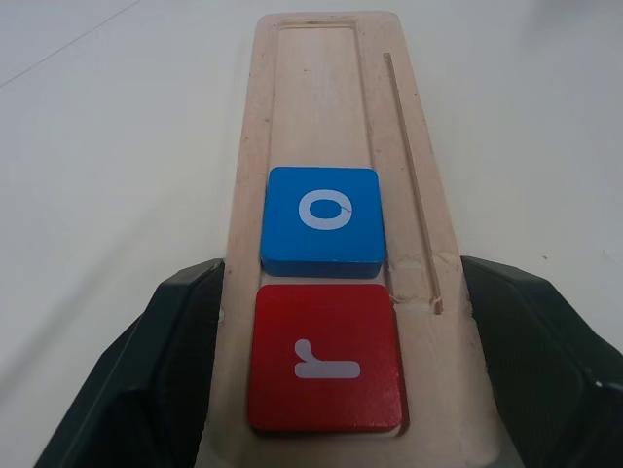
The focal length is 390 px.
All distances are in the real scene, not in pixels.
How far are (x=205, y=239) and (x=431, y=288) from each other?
0.071 metres

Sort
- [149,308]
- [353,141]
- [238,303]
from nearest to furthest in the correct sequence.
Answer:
[149,308] → [238,303] → [353,141]

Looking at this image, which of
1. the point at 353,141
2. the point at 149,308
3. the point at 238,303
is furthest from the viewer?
the point at 353,141

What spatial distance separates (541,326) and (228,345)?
0.064 metres

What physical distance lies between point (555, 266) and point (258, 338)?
88mm

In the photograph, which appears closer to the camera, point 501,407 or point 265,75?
point 501,407

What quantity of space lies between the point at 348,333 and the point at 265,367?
20 mm

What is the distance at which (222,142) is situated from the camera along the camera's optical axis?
5.83 inches

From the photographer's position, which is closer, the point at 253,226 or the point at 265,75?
the point at 253,226

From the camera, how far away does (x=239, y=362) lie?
0.280ft

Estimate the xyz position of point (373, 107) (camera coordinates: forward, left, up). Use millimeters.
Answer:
(137, -22, 46)

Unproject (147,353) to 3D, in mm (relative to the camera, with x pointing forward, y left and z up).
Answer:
(63, 27, -19)

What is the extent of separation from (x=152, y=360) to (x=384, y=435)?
0.158 ft

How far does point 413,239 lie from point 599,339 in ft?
0.167

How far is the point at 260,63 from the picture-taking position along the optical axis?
0.150 metres

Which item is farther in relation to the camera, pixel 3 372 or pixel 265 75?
pixel 265 75

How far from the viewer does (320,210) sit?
0.343 feet

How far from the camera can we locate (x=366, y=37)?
156 mm

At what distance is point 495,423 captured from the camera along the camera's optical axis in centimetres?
7.9

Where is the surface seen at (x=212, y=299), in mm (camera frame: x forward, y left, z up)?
(90, 23, -15)

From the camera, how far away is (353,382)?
3.20 inches

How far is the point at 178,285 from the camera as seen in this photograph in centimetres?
8.0

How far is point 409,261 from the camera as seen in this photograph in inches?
3.98
